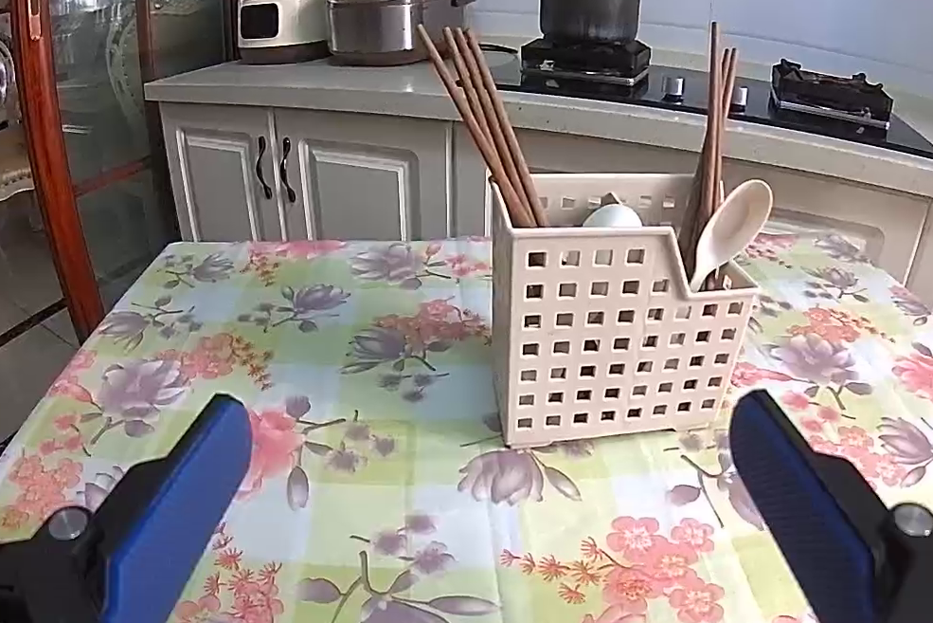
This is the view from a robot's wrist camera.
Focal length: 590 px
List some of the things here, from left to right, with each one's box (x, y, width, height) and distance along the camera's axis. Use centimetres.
1. brown wooden chopstick: [445, 27, 91, 199], 34.4 cm
2. beige plastic utensil basket: [493, 174, 267, 273], 30.6 cm
3. brown wooden chopstick: [677, 21, 42, 255], 35.2 cm
4. beige spoon: [690, 179, 83, 112], 33.3 cm

